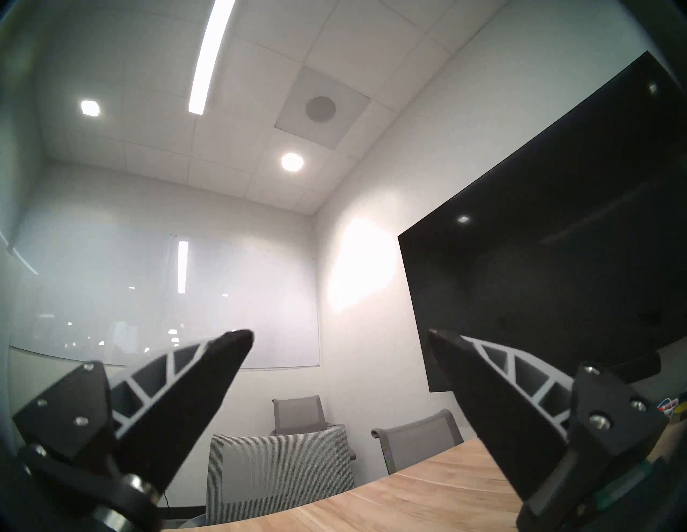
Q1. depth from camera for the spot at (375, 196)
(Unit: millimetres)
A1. Approximately 2203 mm.

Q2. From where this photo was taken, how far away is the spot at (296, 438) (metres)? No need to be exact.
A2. Approximately 0.80 m.

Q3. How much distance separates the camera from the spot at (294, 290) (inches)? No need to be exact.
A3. Approximately 109 in.

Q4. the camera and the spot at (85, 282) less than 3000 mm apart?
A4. Yes.

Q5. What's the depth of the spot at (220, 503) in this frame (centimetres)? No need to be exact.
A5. Approximately 64 cm.

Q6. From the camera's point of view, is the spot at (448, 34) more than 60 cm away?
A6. Yes.

